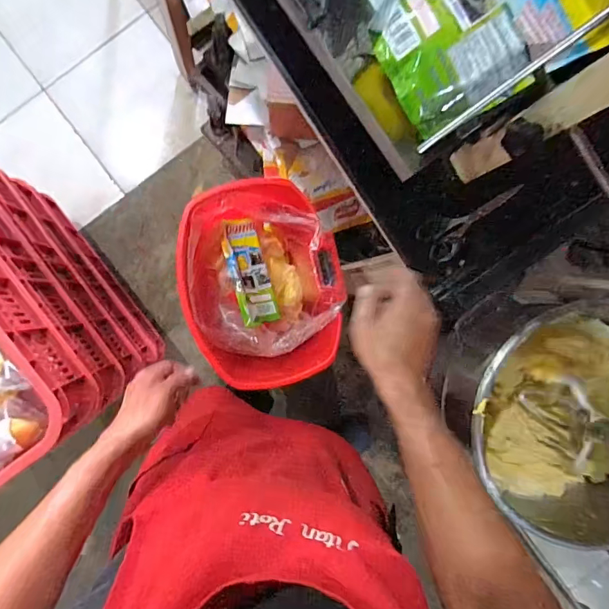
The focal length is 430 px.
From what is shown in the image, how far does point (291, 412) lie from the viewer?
136.8cm

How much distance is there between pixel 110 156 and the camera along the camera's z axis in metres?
1.366

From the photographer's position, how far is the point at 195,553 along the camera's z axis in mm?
285

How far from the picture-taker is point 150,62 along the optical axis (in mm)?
1346

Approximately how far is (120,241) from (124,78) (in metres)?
0.509

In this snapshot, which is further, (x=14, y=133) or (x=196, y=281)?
(x=14, y=133)

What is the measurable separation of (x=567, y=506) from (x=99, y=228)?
4.689ft

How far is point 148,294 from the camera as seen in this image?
1.372 meters

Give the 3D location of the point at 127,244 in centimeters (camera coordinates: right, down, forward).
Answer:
(-57.3, -19.4, 136.4)

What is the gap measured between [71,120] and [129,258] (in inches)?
18.64

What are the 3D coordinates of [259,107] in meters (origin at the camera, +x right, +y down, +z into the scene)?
(-0.110, -0.471, 1.048)

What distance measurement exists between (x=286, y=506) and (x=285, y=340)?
0.476m

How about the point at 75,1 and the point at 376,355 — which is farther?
the point at 75,1

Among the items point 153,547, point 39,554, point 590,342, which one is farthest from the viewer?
point 590,342

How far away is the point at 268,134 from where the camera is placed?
1.069 meters

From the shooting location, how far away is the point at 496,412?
1005 millimetres

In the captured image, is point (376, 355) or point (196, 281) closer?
point (376, 355)

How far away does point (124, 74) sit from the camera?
52.88 inches

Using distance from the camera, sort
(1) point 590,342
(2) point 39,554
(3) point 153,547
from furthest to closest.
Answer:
(1) point 590,342 > (2) point 39,554 > (3) point 153,547

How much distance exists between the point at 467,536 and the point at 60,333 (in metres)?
0.640

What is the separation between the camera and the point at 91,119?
1360 mm

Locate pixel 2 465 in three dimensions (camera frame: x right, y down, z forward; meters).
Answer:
(-0.405, 0.216, 0.548)

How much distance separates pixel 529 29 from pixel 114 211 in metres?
1.260
